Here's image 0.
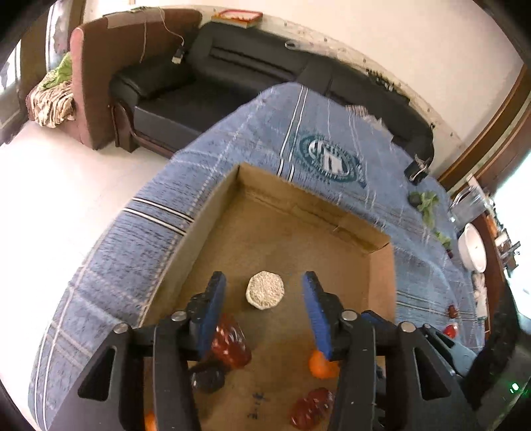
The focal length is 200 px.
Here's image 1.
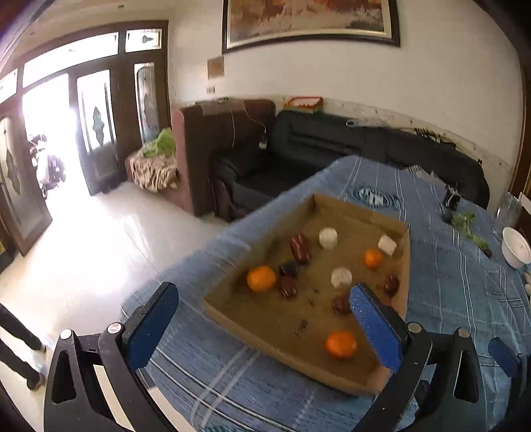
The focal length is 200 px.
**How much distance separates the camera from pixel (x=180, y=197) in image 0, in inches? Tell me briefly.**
Close to 7.4 inches.

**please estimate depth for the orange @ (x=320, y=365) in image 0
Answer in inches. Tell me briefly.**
Around 5.1 inches.

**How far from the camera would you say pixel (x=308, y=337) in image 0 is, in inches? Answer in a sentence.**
Pixel (x=308, y=337) in image 0 sits about 6.3 inches away.

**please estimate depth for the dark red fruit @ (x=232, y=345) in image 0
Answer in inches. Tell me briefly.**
Looks like 4.7 inches.

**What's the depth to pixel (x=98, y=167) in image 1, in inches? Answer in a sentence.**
I'd estimate 84.6 inches.

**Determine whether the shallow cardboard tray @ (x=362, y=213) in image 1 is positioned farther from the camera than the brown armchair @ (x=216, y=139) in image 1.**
No

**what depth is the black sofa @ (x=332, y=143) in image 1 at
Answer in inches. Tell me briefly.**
55.1 inches or so.

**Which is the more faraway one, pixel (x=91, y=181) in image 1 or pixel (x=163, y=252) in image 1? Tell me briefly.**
Pixel (x=91, y=181) in image 1, I'd say.

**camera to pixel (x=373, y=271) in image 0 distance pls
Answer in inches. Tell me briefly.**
Around 8.8 inches.

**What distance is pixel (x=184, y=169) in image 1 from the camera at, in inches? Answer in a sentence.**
It's roughly 55.8 inches from the lens.

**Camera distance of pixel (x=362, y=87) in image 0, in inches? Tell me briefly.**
36.5 inches or so.

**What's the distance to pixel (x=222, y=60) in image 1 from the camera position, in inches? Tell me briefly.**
72.0 inches.

